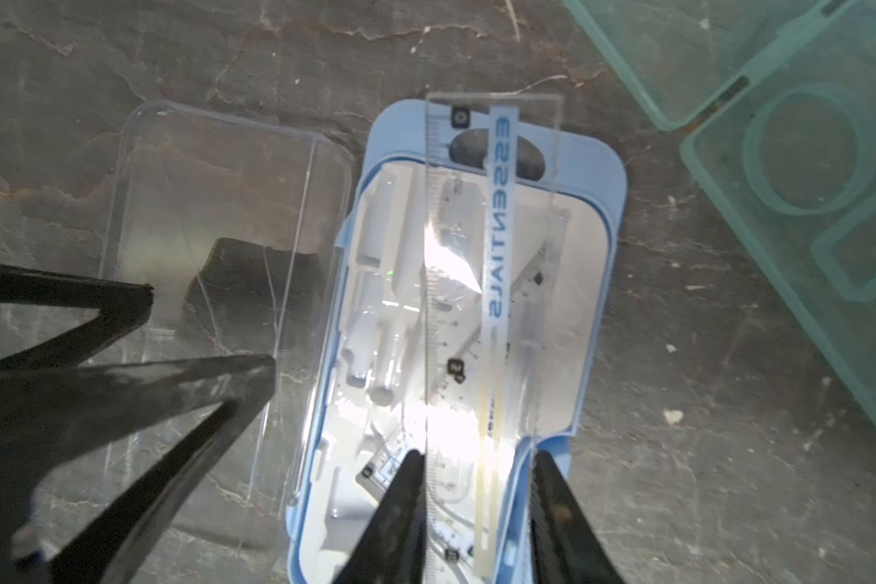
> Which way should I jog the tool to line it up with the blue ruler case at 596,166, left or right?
My answer: right.
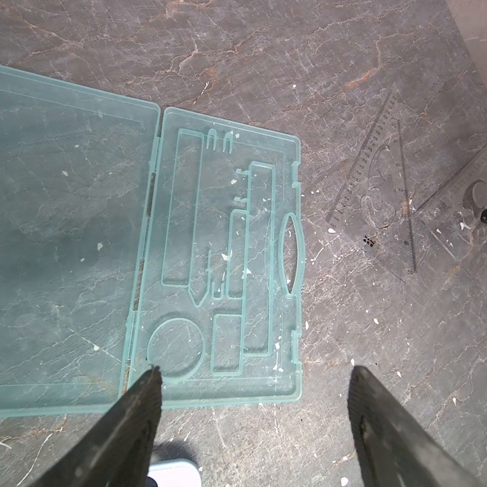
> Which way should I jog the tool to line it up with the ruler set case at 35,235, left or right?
My answer: left.
